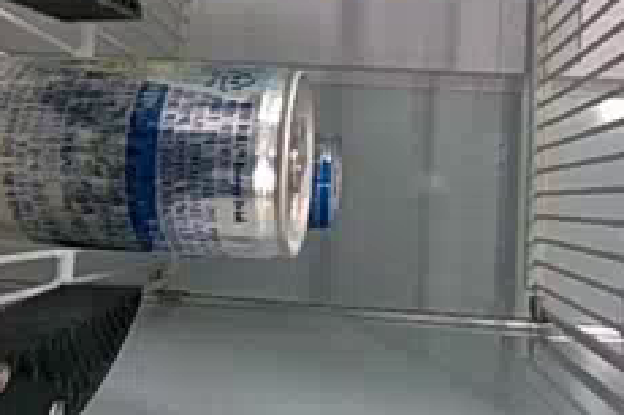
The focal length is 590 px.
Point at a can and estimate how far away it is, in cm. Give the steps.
Position in the image: (80, 153)
Endpoints: (77, 244), (83, 60)
Apparent size = sqrt((83 - 77)^2 + (244 - 60)^2) = 184 px
Real size: about 4.8 cm
Distance = focal length * real size / apparent size = 590 * 4.8 / 184 = 15.4 cm
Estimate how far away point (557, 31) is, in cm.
43.4
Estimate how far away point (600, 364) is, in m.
0.326
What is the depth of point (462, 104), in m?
0.472
